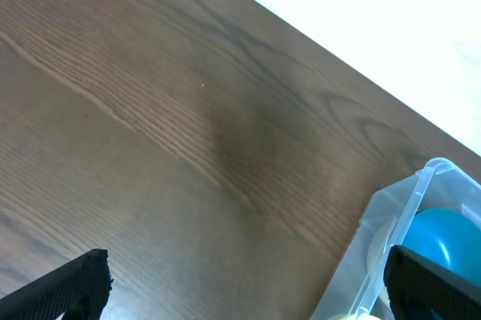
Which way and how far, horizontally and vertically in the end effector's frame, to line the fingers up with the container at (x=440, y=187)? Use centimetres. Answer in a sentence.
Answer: The in-plane displacement from the gripper axis to the container at (x=440, y=187) amounts to 28.3 cm to the right and 14.1 cm down.
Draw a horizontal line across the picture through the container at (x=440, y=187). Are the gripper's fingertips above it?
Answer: No.
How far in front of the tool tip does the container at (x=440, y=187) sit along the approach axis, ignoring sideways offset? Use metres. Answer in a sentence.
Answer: Counting only the direction the gripper points, the container at (x=440, y=187) is ahead of the jaw tips by 0.279 m.
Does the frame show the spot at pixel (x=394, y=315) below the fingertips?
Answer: Yes.
